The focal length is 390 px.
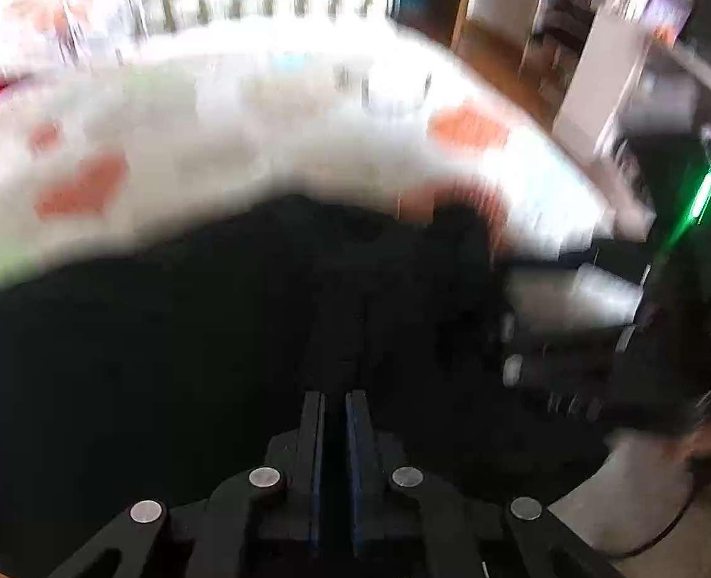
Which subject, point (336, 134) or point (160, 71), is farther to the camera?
point (160, 71)

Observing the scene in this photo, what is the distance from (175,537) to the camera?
0.059 metres

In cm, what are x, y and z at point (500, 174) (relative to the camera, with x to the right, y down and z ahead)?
(11.9, -9.4, 29.1)

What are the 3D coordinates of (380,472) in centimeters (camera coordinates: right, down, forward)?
(0.6, 4.0, 7.8)

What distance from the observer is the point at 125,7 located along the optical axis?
46.5 cm

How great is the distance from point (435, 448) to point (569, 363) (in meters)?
0.064

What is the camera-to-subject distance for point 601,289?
24.2 centimetres

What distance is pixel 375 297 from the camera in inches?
6.93

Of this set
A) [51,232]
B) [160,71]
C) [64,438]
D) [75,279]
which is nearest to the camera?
[64,438]

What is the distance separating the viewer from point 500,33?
84.72 inches

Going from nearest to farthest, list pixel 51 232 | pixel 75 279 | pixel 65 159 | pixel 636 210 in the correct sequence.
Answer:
pixel 75 279, pixel 51 232, pixel 65 159, pixel 636 210

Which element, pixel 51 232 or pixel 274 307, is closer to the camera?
pixel 274 307

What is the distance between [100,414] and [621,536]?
271 millimetres

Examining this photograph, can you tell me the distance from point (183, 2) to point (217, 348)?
1.805 feet

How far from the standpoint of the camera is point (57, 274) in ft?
0.523

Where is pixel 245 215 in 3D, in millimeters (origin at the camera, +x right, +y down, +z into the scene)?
(-62, -42, 210)

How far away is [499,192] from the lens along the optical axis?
0.280 m

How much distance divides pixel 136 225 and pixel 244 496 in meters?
0.225

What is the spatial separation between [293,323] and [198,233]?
76mm

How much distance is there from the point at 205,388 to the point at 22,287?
0.402ft

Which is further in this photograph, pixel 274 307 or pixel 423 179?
pixel 423 179

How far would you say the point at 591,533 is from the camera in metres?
0.144

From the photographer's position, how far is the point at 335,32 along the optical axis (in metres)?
0.472
